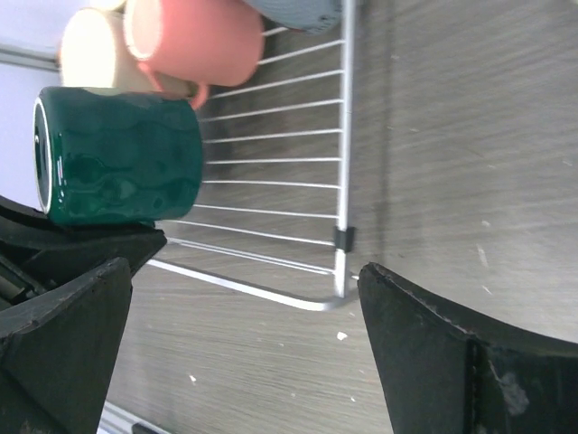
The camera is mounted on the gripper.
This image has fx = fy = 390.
estimated 3D distance, the spot at pixel 217,155 to the spot at pixel 465,343 = 43 cm.
estimated depth of the spot at pixel 40,335 = 8 cm.
est. distance the spot at pixel 513,367 to the spot at pixel 40,335 = 9 cm.
nearer of the spot at pixel 465,343 and the spot at pixel 278,136 = The spot at pixel 465,343.
distance camera to the spot at pixel 217,155 = 48 cm.
deeper object, the spot at pixel 221,40 vs the spot at pixel 513,367 = The spot at pixel 221,40.
the spot at pixel 293,183 depth estimate = 41 cm.
